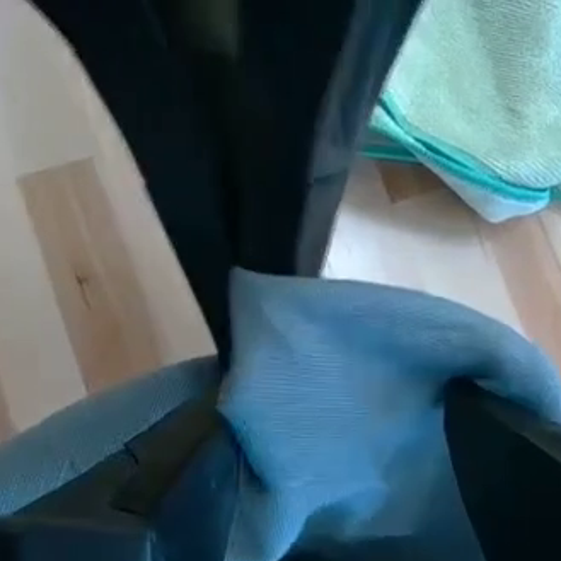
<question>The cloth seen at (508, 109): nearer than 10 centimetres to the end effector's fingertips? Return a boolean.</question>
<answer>false</answer>
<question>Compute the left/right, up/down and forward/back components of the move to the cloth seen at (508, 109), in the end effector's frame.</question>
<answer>9.6 centimetres to the right / 5.1 centimetres up / 19.5 centimetres forward</answer>
